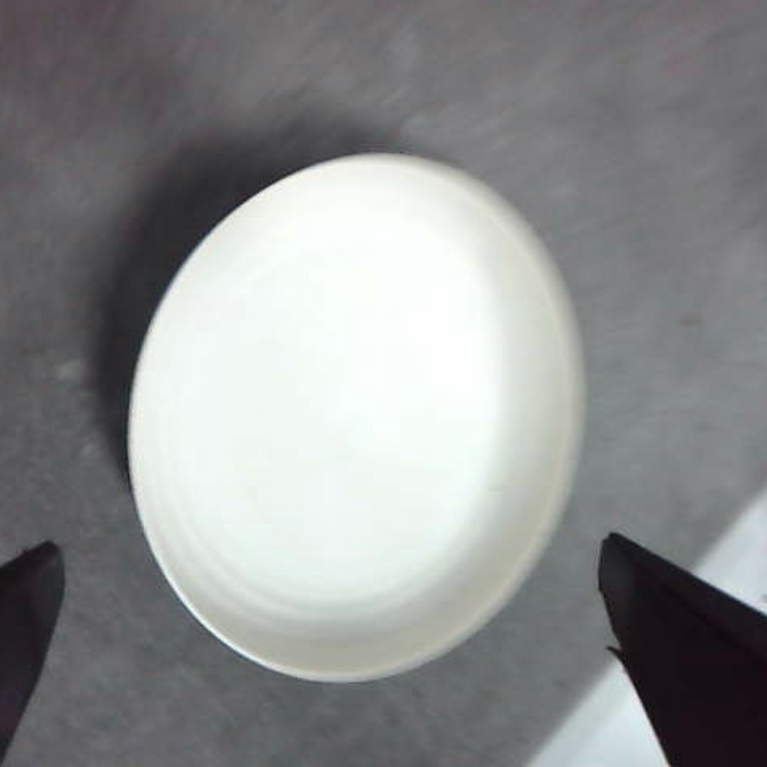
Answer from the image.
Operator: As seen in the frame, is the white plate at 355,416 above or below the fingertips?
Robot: above
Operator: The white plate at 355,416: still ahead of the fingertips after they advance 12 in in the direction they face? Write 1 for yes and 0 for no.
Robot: 0
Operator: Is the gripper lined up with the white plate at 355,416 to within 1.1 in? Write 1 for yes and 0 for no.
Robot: 0
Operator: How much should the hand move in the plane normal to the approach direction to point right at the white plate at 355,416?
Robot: right by 0.3 in / down by 2.0 in
